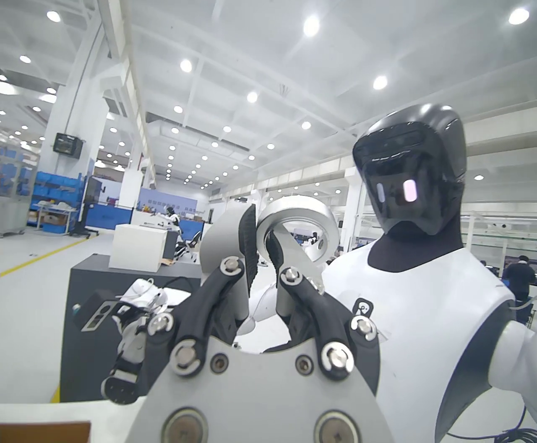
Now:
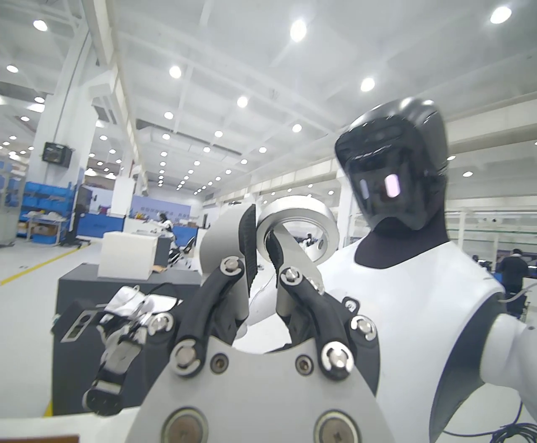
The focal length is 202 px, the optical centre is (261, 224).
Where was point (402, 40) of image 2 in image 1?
[417, 39]
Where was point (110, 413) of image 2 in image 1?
[127, 401]
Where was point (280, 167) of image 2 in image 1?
[287, 164]
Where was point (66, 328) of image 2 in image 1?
[87, 317]
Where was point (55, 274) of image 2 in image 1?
[65, 263]
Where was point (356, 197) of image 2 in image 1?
[371, 200]
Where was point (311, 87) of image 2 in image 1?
[322, 84]
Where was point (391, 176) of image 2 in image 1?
[409, 181]
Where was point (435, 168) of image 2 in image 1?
[454, 175]
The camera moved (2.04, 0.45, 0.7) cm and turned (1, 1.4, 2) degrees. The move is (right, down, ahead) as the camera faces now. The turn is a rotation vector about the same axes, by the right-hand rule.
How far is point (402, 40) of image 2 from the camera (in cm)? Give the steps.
Same point in image 1: (417, 39)
Lens distortion: too large to triangulate
Depth by eye ≈ 334.0 cm
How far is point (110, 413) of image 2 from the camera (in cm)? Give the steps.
Same point in image 1: (127, 401)
Lens distortion: too large to triangulate
Depth by eye ≈ 28.0 cm
